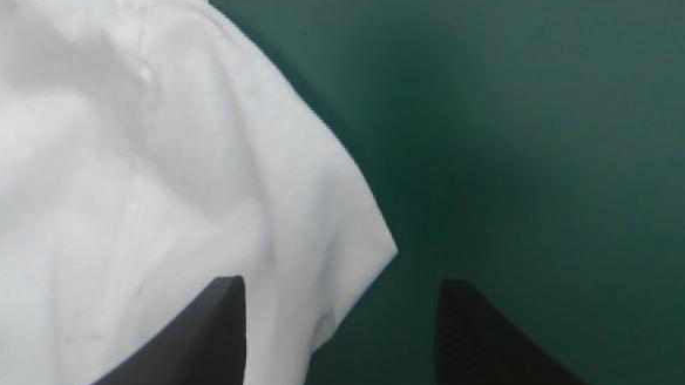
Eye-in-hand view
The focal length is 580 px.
[request] Robot: what's my move to the T-shirt @ (102, 148) in my own frame, on all axes (cm)? Answer in JSON. Positive means right and up and forward.
[reply] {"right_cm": -7.6, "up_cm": 1.3, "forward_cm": 7.4}
